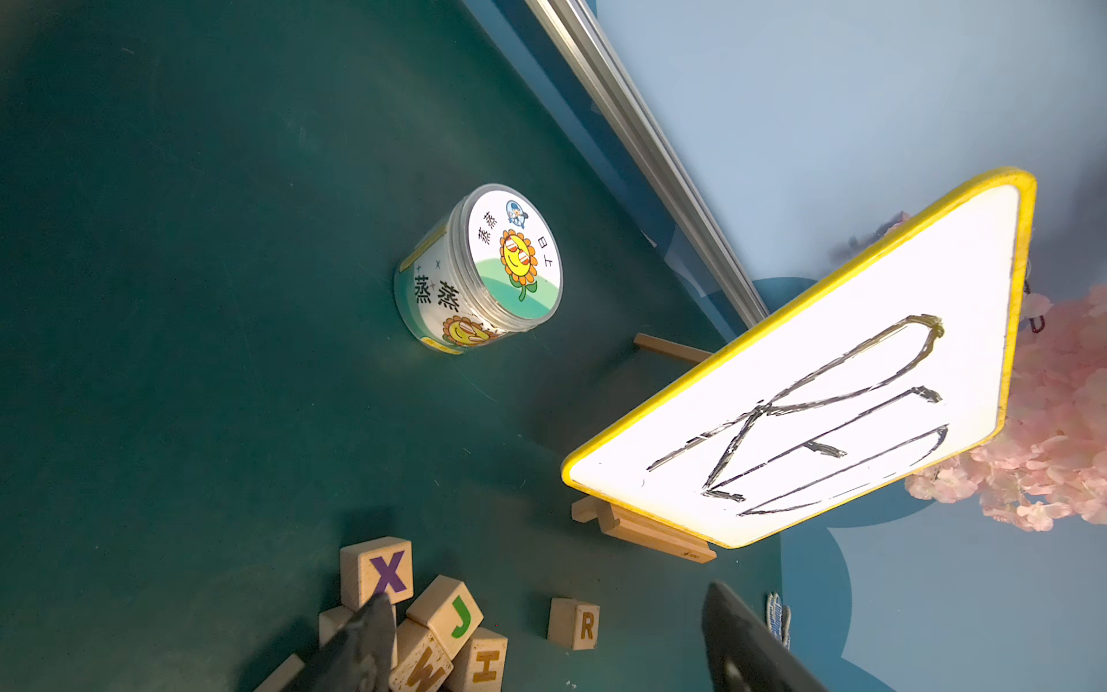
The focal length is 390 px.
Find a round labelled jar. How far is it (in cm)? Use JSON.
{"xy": [478, 277], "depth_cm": 21.2}
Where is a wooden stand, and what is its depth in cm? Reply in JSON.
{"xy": [624, 525], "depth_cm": 31.5}
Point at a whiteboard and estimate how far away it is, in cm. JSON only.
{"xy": [859, 387], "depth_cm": 26.4}
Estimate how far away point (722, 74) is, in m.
0.387
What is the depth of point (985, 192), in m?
0.167
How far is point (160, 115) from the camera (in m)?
0.192
